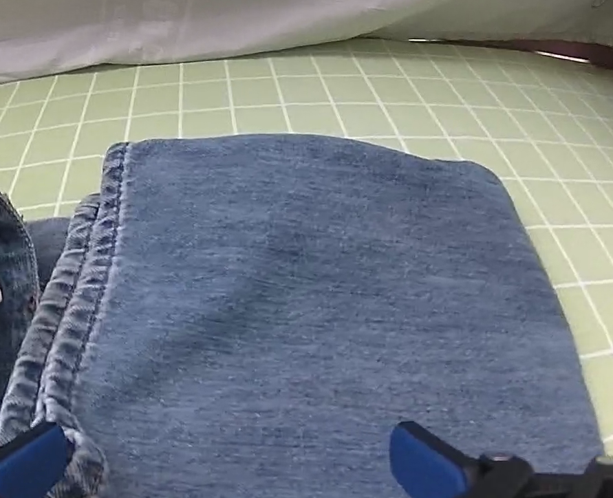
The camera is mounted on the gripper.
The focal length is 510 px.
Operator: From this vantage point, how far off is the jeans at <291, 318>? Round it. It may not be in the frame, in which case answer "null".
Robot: 22 centimetres
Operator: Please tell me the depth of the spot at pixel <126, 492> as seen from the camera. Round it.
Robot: 16 centimetres
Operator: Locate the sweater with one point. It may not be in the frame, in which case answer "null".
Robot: null
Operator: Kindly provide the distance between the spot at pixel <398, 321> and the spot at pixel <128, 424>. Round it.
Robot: 12 centimetres
